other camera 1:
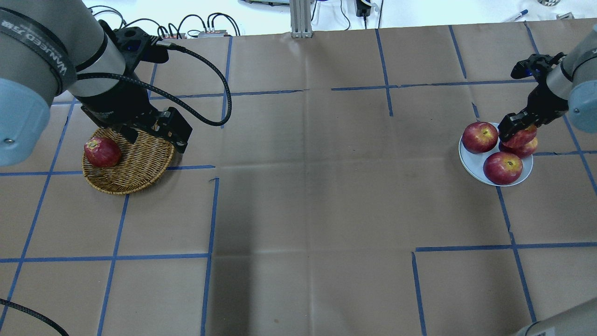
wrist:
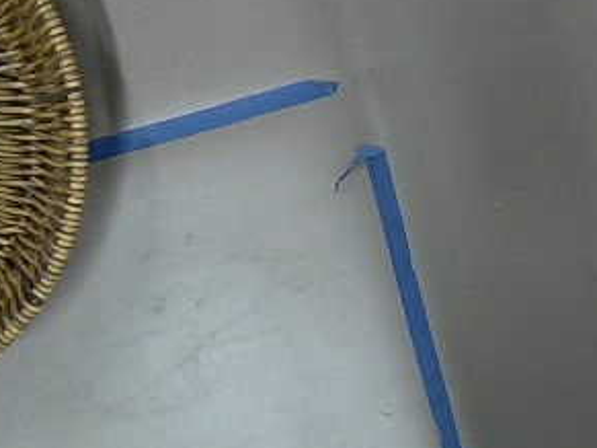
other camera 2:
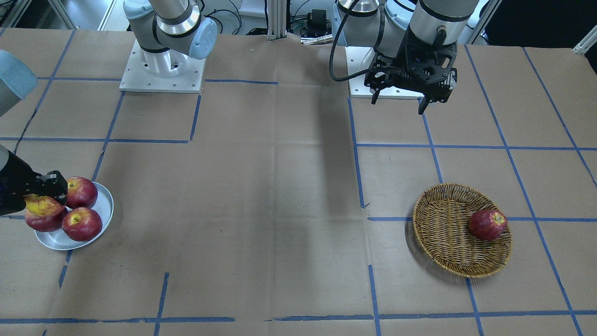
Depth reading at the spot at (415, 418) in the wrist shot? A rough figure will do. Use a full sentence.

The spot at (415, 418) in the wrist shot has a depth from the camera of 454 millimeters.

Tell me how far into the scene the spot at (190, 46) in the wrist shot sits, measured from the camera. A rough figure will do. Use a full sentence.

The estimated depth of the spot at (190, 46) in the wrist shot from the camera is 448 millimeters.

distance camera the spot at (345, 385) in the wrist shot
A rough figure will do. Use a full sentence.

The z-distance from the camera to the spot at (345, 385) in the wrist shot is 455 millimeters.

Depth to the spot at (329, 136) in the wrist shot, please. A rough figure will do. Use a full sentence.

The camera sees the spot at (329, 136) in the wrist shot at a depth of 446 millimeters.

